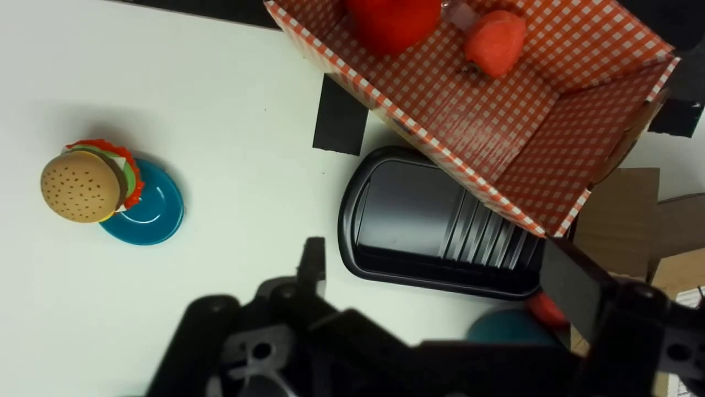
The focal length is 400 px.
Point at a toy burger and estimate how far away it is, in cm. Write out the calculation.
Location: (91, 182)
Endpoints: (73, 143), (106, 219)
Size in the image = sqrt((106 - 73)^2 + (219 - 143)^2) = 83 px
Real size: about 7.6 cm
Depth = focal length * real size / size in the image = 400 * 7.6 / 83 = 36.6 cm
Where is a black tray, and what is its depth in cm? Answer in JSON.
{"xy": [424, 239], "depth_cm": 45.9}
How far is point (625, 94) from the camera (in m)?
0.317
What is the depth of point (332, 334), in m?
0.091
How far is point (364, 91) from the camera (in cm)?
27.9
